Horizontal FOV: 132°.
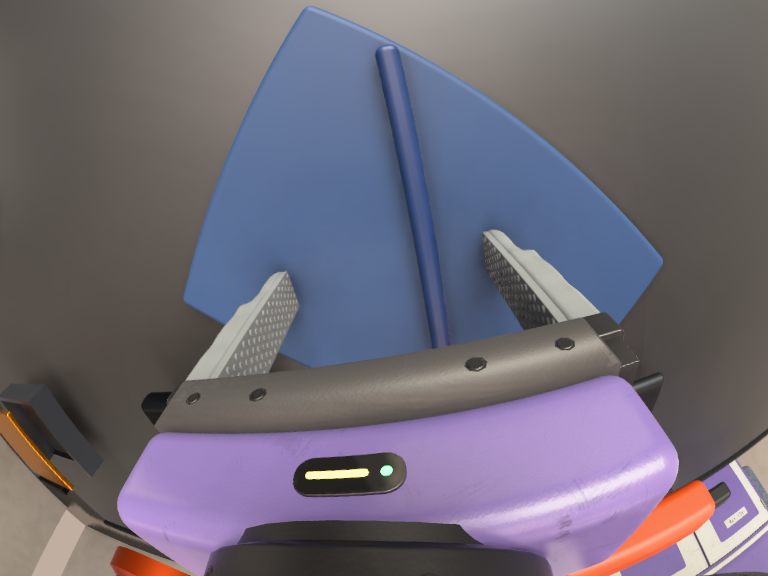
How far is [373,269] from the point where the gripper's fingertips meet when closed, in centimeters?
0.7

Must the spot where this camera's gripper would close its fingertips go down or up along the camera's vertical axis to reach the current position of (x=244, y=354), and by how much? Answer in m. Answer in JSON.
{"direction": "down", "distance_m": 0.036}

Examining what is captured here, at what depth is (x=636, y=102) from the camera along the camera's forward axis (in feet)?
0.474

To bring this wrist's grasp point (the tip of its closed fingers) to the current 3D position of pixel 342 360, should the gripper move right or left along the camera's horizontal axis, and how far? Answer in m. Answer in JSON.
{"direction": "left", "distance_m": 0.029}

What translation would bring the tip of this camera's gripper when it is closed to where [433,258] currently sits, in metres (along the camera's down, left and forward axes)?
(-0.006, -0.024, -0.014)

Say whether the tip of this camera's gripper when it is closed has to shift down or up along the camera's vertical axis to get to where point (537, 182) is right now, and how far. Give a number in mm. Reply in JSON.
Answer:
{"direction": "up", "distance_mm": 47}

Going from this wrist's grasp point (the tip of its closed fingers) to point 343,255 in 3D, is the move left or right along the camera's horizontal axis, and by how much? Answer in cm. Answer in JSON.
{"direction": "left", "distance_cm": 2.4}

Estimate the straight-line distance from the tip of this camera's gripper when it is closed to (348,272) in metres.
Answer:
0.021

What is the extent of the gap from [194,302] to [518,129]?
0.725 ft

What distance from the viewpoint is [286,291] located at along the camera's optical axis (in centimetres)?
17.9

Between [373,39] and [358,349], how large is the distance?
17.9 cm

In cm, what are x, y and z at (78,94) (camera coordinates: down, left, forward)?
(-14.1, 22.3, 13.9)

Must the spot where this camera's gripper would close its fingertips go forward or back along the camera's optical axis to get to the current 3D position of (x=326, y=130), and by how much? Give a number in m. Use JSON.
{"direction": "back", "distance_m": 0.033}

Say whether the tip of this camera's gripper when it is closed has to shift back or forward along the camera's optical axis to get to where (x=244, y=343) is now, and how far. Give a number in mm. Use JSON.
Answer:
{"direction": "back", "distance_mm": 62}

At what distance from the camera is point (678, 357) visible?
231 millimetres

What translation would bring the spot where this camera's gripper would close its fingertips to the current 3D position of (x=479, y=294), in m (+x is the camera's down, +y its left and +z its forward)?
(0.014, -0.055, 0.006)

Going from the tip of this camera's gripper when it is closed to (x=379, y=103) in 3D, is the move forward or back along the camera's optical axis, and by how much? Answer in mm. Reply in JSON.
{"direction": "back", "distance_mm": 39}

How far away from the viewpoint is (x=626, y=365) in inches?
2.63

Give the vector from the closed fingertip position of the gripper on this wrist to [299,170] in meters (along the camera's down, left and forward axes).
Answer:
(-0.051, 0.045, -0.024)

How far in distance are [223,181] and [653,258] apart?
0.278m
